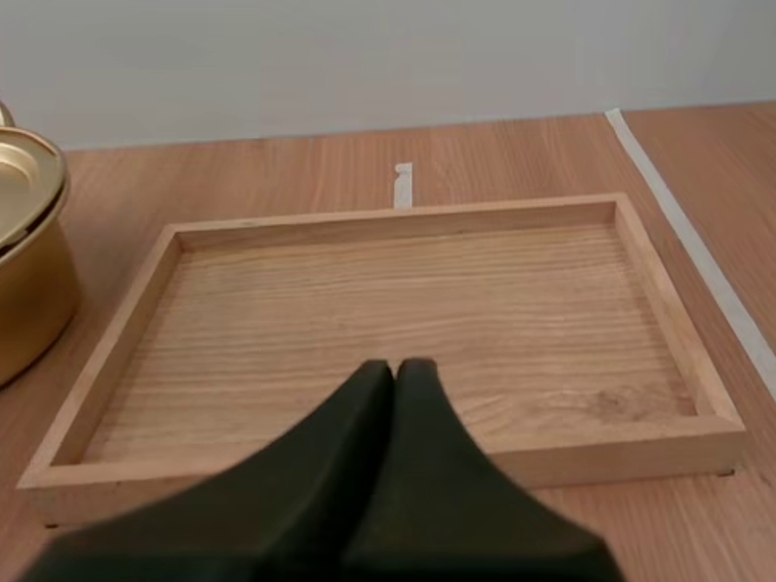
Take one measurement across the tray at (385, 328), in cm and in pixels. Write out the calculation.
Actual span ≈ 26.0 cm
Edge pixels: (78, 378), (696, 329)
Span in the image = √((696 − 78)² + (378 − 329)²) = 620 px
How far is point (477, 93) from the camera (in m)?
0.47
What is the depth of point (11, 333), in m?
0.27
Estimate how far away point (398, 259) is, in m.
0.33
